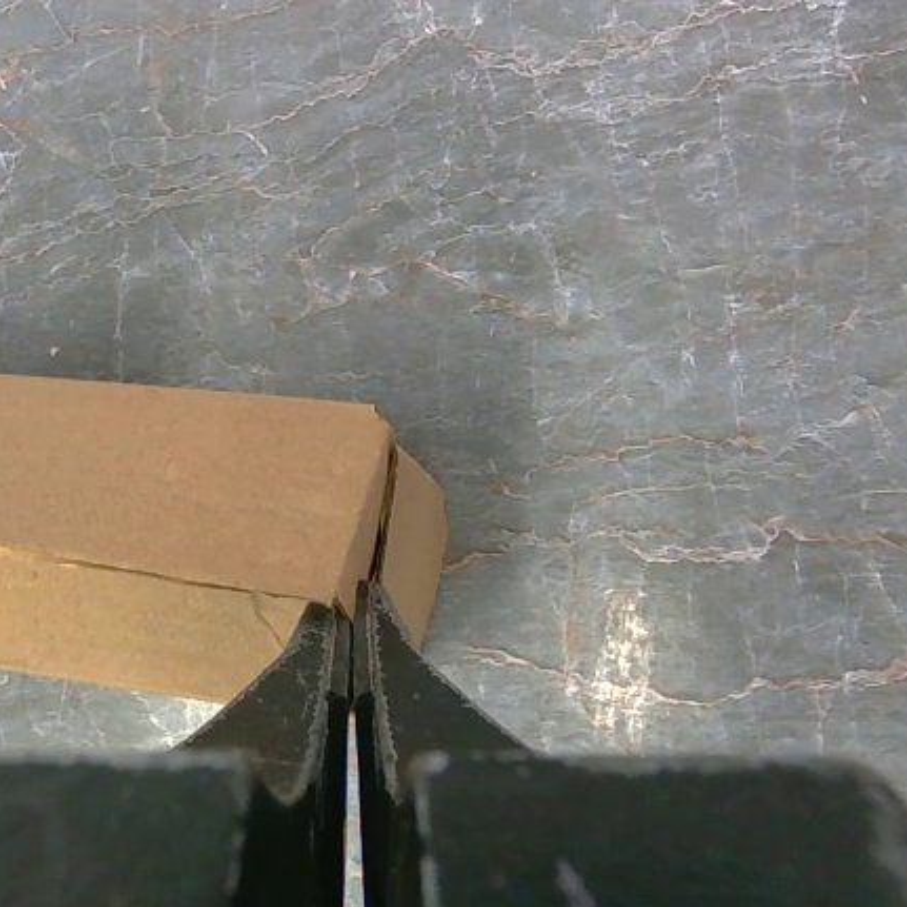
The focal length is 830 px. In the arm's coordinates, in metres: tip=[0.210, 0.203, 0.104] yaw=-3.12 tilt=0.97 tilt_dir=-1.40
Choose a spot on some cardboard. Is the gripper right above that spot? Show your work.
Cardboard: at (139, 537)
Where the gripper would land: (405, 594)
Gap right in the picture ≈ -0.033 m
Gap up in the picture ≈ 0.013 m
Picture right, in the arm's axes = (cos(yaw), sin(yaw)) = (cos(-3.12), sin(-3.12)) = (-1.000, -0.022)
Picture up, in the arm's axes = (-sin(yaw), cos(yaw)) = (0.022, -1.000)
Move = gap right · picture right + gap up · picture up = -0.033 · (-1.000, -0.022) + 0.013 · (0.022, -1.000) = (0.033, -0.012) m
New position = tip + move = (0.210, 0.203) + (0.033, -0.012) = (0.243, 0.191) m
Length of the move = √(0.033² + (-0.012)²) = 0.035 m
Lined up (within 0.02 m)? 0.035 ≥ 0.02, so no
